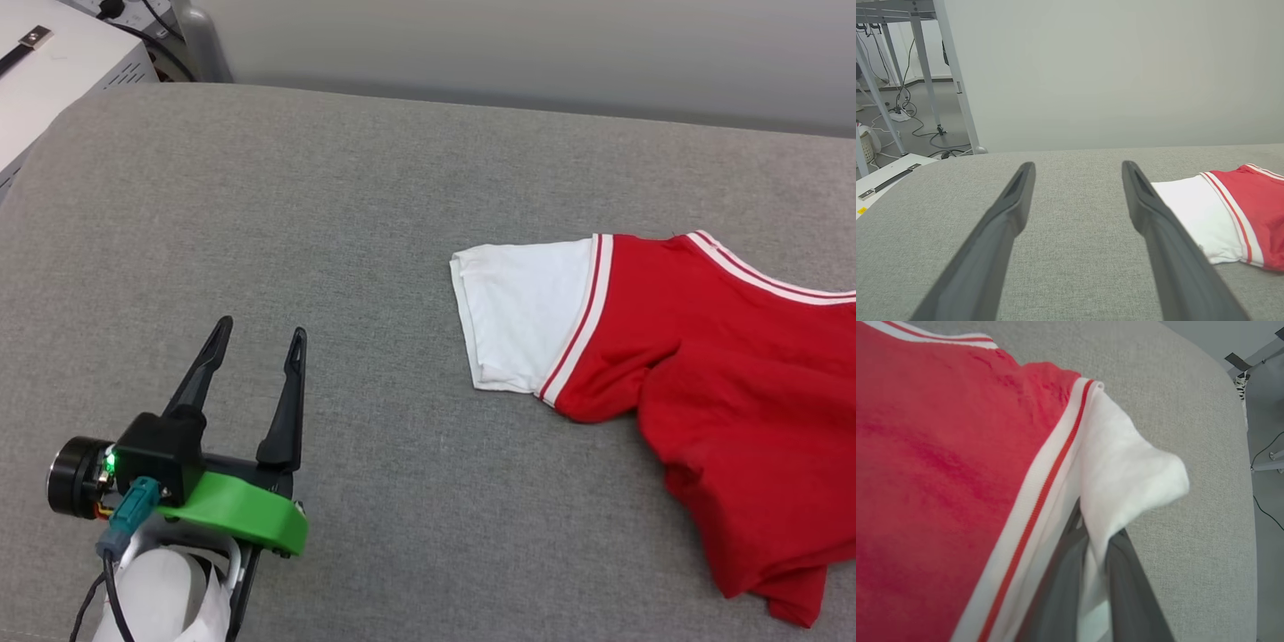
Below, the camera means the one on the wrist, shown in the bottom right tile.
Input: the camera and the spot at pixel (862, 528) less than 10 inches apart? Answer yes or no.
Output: Yes.
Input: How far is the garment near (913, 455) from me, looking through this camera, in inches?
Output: About 5.1 inches.
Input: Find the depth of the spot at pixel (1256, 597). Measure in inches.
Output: About 9.0 inches.
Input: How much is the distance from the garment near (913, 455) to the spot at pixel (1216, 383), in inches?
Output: About 12.9 inches.
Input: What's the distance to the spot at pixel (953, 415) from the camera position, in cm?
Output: About 13.8 centimetres.
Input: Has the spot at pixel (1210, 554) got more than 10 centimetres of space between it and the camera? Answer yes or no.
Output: Yes.
